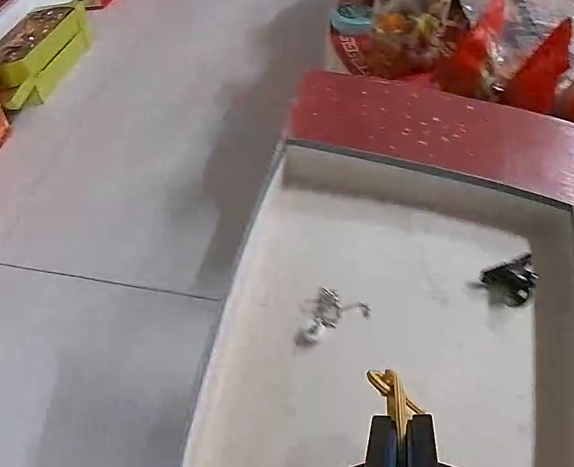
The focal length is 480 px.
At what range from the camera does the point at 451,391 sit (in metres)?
0.252

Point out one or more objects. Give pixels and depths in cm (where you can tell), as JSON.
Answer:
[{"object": "yellow cord bracelet", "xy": [391, 387]}, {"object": "white tray", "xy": [438, 192], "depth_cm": 32.6}]

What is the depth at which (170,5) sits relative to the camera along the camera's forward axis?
1.726m

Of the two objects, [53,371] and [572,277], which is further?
[53,371]

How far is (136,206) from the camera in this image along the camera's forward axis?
1.096m

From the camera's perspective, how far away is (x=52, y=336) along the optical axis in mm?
901

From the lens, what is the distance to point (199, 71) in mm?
1422

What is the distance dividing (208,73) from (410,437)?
1.443 metres

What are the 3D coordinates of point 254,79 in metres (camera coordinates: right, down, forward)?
(-0.112, -0.456, 1.389)

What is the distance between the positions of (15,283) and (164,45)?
929 mm

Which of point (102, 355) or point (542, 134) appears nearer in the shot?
point (542, 134)

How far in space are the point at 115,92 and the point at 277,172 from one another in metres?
1.251

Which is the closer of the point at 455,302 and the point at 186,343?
the point at 455,302

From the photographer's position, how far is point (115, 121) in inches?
50.92

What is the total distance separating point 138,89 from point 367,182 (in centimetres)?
123.5

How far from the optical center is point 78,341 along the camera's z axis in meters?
0.892

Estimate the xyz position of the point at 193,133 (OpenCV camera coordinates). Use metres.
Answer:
(-0.251, -0.263, 1.242)

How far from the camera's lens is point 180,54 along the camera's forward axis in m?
1.489
